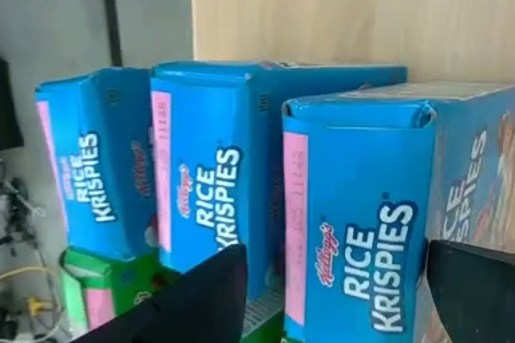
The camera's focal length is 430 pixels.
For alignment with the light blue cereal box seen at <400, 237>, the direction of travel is right.
